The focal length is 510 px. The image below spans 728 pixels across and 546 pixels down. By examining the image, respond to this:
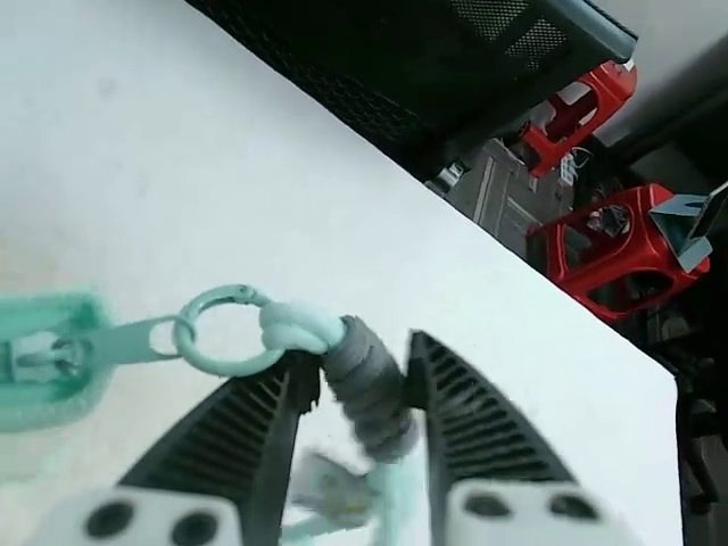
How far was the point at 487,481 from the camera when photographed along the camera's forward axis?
8.2 centimetres

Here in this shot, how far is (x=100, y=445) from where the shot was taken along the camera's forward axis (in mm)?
285

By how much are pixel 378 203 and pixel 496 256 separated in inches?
5.72

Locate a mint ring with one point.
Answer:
[222,330]

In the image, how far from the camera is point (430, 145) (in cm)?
67.7

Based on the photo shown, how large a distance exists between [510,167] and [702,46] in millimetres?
845

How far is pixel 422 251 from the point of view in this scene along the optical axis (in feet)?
1.591

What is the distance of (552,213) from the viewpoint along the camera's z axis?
2064 mm

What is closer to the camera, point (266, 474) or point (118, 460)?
point (266, 474)

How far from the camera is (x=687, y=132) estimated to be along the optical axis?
2172 millimetres

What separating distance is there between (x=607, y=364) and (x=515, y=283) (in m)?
0.136

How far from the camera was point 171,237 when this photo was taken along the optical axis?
0.362m

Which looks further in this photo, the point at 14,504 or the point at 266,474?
the point at 14,504

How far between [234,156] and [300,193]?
0.061 m

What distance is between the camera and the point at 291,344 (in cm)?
12.0

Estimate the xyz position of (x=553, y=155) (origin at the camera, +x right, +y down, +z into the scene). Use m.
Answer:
(0.716, -0.473, 2.057)

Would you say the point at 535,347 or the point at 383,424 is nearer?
the point at 383,424

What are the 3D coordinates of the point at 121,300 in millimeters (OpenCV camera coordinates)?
(-160, 17, 325)

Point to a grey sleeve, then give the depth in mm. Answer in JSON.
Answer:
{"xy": [366, 387], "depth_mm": 124}
